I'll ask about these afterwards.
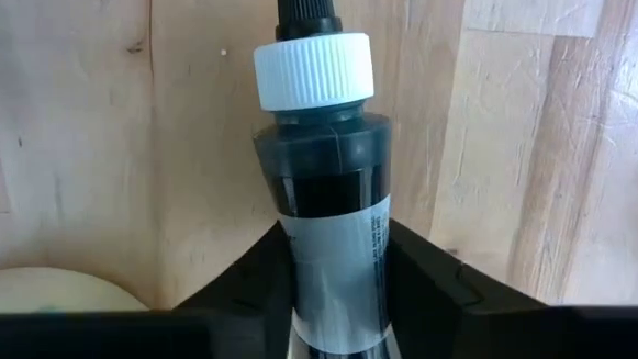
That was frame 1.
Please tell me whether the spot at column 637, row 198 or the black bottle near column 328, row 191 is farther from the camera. Between the spot at column 637, row 198 and the black bottle near column 328, row 191, the object deeper in the scene is the spot at column 637, row 198.
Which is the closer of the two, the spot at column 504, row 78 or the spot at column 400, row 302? Out of the spot at column 504, row 78 and the spot at column 400, row 302, closest to the camera is the spot at column 400, row 302.
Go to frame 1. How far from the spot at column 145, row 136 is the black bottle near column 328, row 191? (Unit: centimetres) Measured point to point, the black bottle near column 328, row 191 and the spot at column 145, row 136 are 6.5 centimeters apart.
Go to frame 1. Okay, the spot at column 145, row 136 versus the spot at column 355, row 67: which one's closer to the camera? Comparing how far the spot at column 145, row 136 and the spot at column 355, row 67 are from the camera, the nearer is the spot at column 355, row 67.
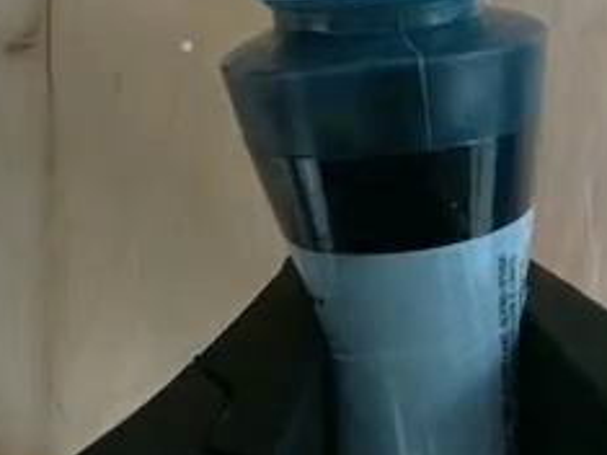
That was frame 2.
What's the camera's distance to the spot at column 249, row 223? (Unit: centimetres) The spot at column 249, row 223 lies at roughly 13.7 centimeters from the camera.
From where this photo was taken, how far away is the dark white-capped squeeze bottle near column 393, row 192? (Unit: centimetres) The dark white-capped squeeze bottle near column 393, row 192 appears at a camera distance of 8.0 centimeters.
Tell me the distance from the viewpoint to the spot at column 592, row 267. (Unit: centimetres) From the lens, the spot at column 592, row 267 is about 14.0 centimeters away.
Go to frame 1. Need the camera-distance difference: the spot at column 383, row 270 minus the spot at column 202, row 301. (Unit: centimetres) How much farther the spot at column 383, row 270 is than the spot at column 202, row 301 from the camera: 2.9 centimeters.
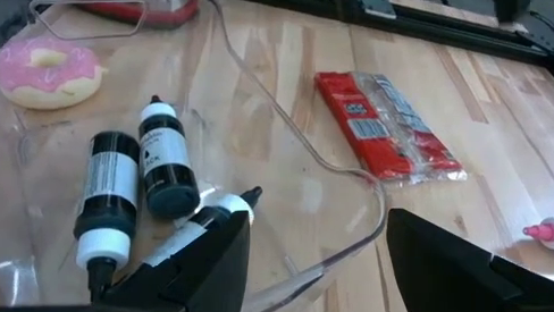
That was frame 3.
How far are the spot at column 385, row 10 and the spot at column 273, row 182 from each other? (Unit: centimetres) The 3D distance between the spot at column 385, row 10 and the spot at column 273, row 182 comes to 39.9 centimeters.
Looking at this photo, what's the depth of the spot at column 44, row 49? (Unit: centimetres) Seen from the camera, the spot at column 44, row 49 lies at a depth of 33.7 centimeters.
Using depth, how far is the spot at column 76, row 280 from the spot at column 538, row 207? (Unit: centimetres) The distance separating the spot at column 76, row 280 and the spot at column 538, row 207 is roughly 40.1 centimeters.
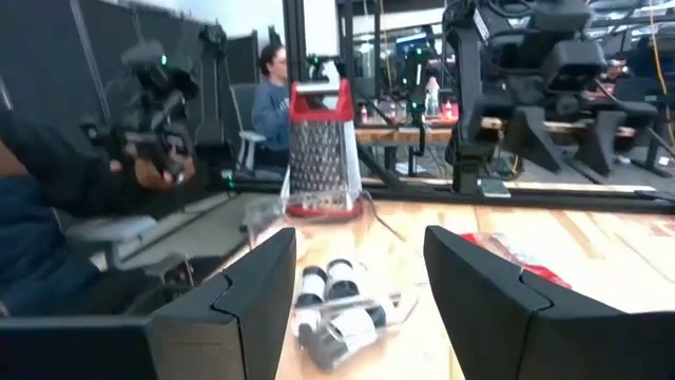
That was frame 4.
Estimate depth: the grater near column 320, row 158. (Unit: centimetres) Along the camera's viewing axis, the grater near column 320, row 158 is 63.2 centimeters out.
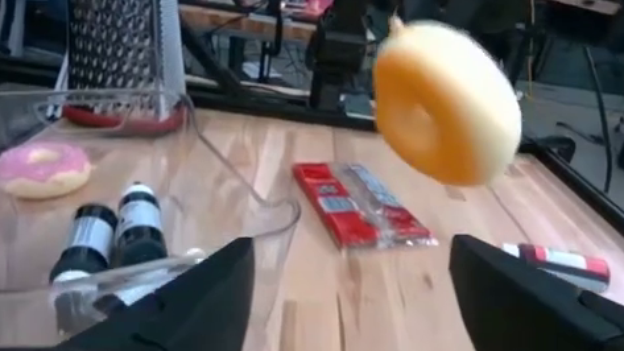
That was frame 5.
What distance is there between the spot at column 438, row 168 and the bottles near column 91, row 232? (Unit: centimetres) The direct distance between the spot at column 438, row 168 and the bottles near column 91, row 232 works out to 25.5 centimeters.
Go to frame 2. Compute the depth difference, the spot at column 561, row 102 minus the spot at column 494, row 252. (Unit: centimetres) The extra depth of the spot at column 561, row 102 over the spot at column 494, row 252 is 5.0 centimeters.
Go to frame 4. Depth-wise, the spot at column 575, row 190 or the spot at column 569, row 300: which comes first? From the camera's viewpoint, the closer of the spot at column 575, row 190 and the spot at column 569, row 300 is the spot at column 569, row 300.
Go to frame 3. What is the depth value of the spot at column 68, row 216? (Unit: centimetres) From the lens, the spot at column 68, row 216 is about 25.8 centimeters away.
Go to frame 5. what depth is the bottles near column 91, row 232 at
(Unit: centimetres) The camera sees the bottles near column 91, row 232 at a depth of 31.8 centimeters.
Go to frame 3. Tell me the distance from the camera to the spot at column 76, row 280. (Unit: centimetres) From the lens, the spot at column 76, row 280 is about 22.8 centimeters away.
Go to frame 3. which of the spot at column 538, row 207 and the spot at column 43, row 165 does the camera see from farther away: Between the spot at column 538, row 207 and the spot at column 43, row 165, the object deeper in the scene is the spot at column 538, row 207.
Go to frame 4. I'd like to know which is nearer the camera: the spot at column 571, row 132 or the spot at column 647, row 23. Comparing the spot at column 571, row 132 and the spot at column 647, row 23, the smaller distance from the camera belongs to the spot at column 571, row 132.
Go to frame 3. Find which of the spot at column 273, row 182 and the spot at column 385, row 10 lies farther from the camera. In terms of distance to the camera, between the spot at column 273, row 182 and the spot at column 385, row 10 the larger belongs to the spot at column 385, row 10.
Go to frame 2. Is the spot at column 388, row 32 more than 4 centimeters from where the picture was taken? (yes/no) yes
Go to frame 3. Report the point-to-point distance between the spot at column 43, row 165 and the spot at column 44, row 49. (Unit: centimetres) The real-world distance between the spot at column 43, row 165 and the spot at column 44, row 49 is approximately 11.9 centimeters.
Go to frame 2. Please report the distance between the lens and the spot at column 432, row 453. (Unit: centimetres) The distance from the camera to the spot at column 432, row 453 is 8.7 centimeters.
